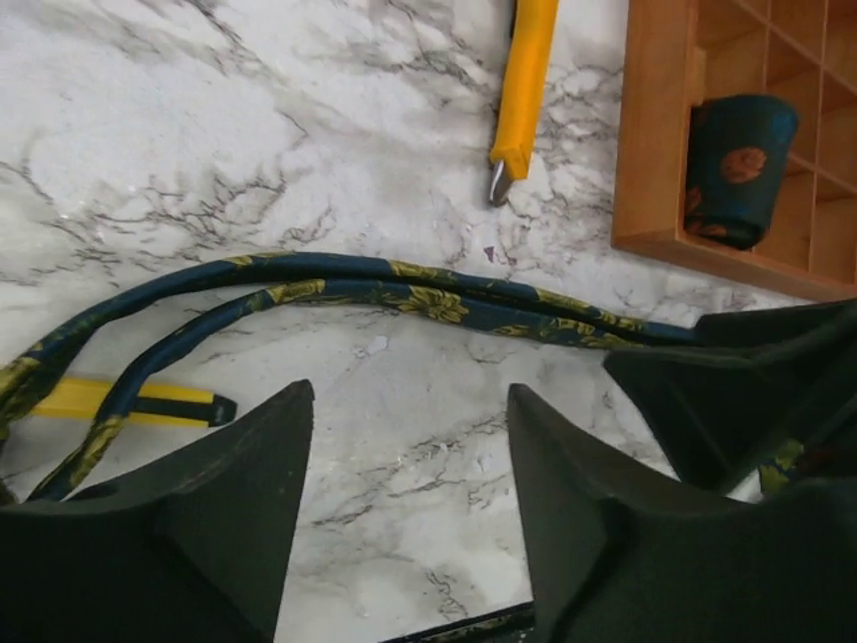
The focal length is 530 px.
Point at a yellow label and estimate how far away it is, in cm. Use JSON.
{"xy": [180, 393], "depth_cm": 21.0}
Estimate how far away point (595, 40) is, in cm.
34.5
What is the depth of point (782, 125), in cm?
29.6
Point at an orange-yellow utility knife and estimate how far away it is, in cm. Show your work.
Pixel: (522, 81)
Opposite edges: (499, 98), (542, 105)
Apparent size = sqrt((542 - 499)**2 + (105 - 98)**2) = 44 px
Actual size ~ 2.5 cm
Distance = focal length * actual size / apparent size = 530 * 2.5 / 44 = 30.1 cm
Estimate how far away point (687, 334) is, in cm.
32.3
